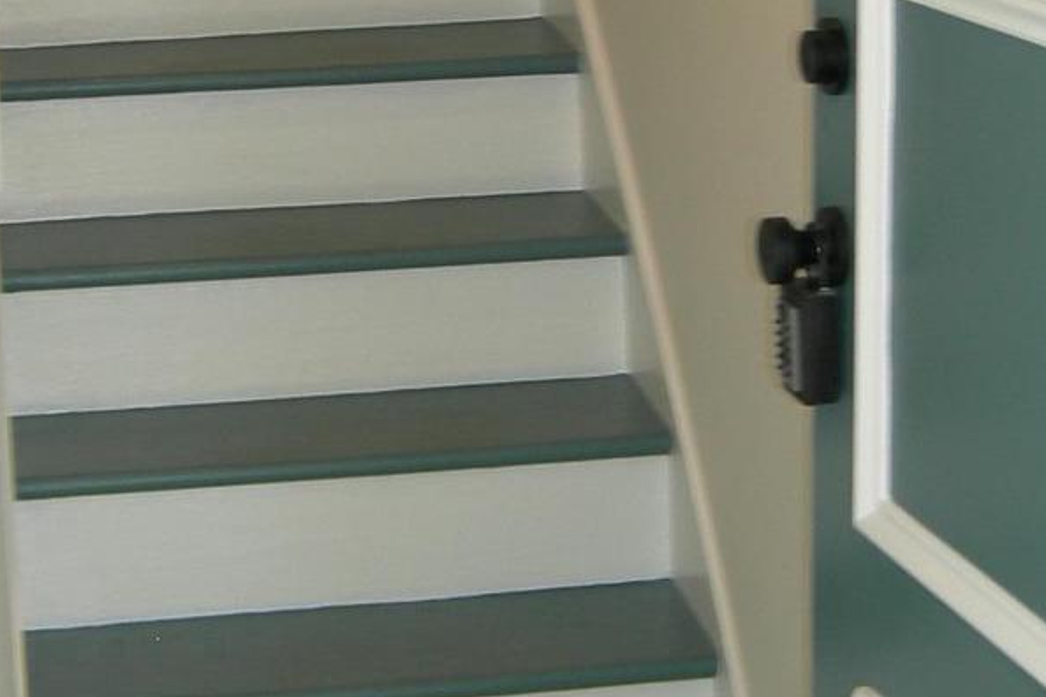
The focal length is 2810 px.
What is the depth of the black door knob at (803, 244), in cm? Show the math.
Edge pixels: (754, 249), (851, 249)
Real size: about 8.1 cm
Size in the image = 851 - 754 = 97 px
Distance = focal length * real size / size in the image = 2810 * 8.1 / 97 = 234.6 cm
